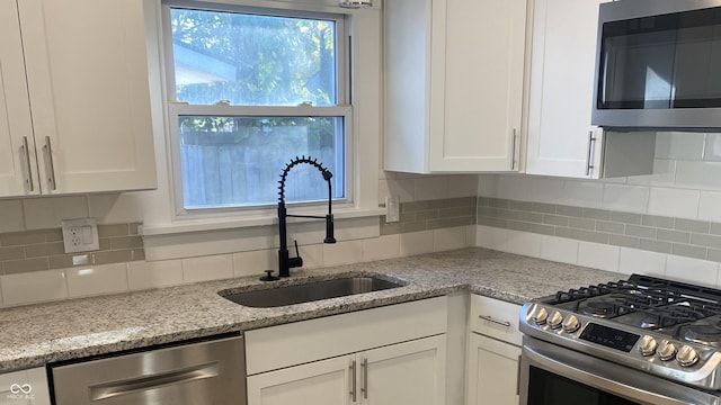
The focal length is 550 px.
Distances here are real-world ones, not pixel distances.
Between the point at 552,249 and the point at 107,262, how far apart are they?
1931 millimetres

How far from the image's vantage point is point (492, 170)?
2361mm

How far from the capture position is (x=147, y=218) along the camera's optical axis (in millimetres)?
2102

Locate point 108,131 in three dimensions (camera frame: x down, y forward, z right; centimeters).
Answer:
(-23, 175, -80)

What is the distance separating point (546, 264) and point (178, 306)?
1.61 meters

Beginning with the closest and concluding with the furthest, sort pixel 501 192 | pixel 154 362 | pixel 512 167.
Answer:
pixel 154 362
pixel 512 167
pixel 501 192

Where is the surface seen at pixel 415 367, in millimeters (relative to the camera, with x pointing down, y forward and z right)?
(653, 2170, 216)

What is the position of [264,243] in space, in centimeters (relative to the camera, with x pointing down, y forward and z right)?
(18, 237, -42)

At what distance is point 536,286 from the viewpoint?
7.05 feet

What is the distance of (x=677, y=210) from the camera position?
2.14 meters

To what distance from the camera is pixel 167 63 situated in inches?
83.4

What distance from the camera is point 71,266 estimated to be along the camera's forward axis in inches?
78.3

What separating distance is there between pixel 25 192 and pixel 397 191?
5.15ft

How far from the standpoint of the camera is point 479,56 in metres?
2.29

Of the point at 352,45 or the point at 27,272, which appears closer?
the point at 27,272

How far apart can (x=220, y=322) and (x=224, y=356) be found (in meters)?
0.11

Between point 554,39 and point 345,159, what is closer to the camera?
point 554,39

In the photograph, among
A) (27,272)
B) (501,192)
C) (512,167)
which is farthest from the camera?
(501,192)

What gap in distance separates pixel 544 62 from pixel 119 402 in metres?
1.95

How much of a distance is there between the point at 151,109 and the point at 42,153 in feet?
1.42

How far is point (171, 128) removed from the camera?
213cm

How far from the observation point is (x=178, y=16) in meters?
2.15

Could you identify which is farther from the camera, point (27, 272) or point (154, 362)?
point (27, 272)
